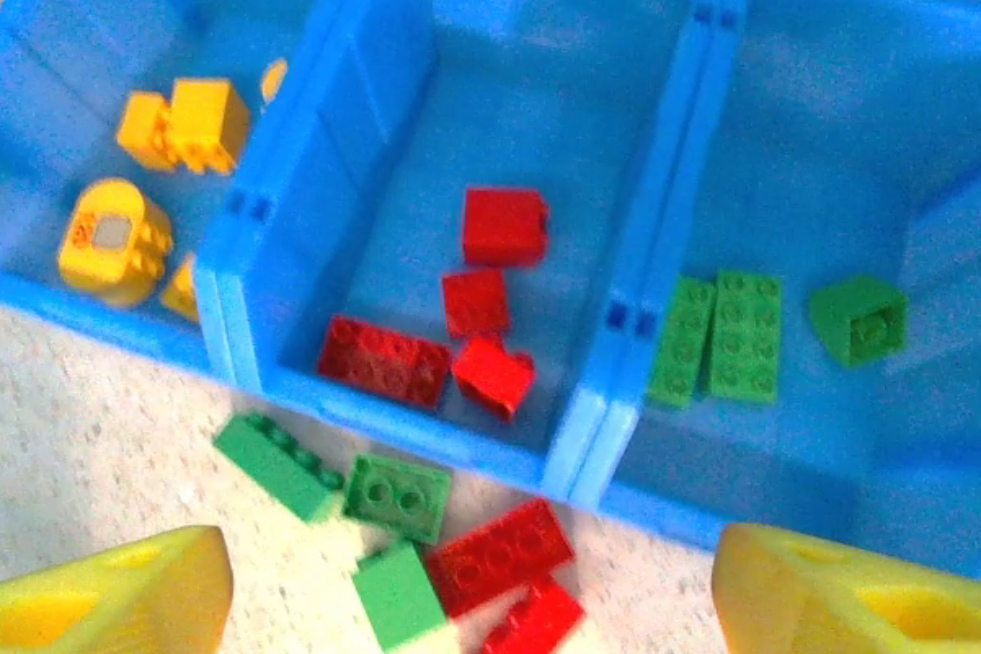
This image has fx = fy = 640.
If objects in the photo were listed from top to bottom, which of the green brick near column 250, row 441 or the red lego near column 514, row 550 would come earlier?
The green brick.

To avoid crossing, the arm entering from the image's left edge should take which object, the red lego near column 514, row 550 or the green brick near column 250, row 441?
The green brick.

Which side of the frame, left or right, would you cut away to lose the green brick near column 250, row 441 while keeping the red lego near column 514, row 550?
Left.

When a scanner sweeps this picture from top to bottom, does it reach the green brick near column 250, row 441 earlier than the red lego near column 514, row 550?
Yes.

